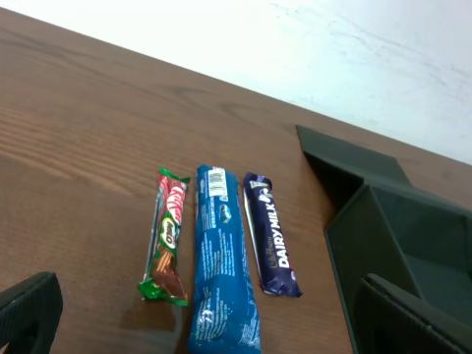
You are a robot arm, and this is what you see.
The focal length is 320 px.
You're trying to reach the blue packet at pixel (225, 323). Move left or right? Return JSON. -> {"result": "right"}
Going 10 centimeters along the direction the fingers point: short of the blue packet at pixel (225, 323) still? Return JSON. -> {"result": false}
